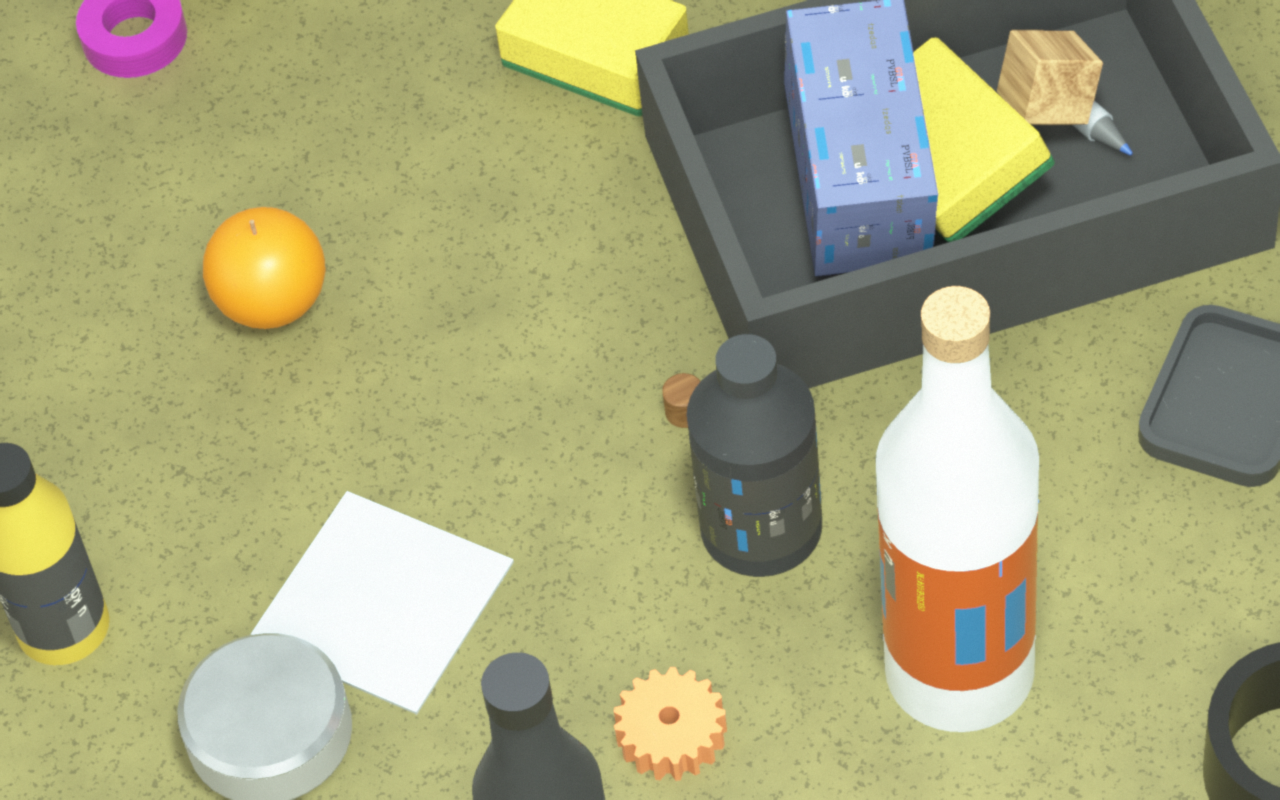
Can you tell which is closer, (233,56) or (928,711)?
(928,711)

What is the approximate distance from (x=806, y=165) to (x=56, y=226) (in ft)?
1.441

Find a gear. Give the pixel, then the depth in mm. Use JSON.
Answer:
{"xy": [675, 739], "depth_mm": 1795}

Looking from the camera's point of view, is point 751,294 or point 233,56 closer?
point 751,294

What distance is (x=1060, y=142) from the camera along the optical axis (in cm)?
201.6

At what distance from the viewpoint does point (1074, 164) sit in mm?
2006

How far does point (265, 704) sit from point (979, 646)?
1.183 feet

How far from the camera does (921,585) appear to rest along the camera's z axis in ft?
5.585

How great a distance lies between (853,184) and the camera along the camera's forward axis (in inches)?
74.24

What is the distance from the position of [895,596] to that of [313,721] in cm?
30.2

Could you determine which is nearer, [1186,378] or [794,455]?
[794,455]

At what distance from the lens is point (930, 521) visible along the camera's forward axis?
1.655 m

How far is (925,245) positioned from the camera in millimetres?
1930

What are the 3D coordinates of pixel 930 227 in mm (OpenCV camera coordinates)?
(155, -92, 1913)

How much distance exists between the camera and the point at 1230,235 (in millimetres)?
1942

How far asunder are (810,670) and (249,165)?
0.470 metres

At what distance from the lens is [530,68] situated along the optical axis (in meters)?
2.071

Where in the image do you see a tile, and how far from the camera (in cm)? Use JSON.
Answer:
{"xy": [386, 599], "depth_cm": 187.4}

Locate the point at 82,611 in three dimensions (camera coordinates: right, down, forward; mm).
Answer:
(-287, 109, 1845)
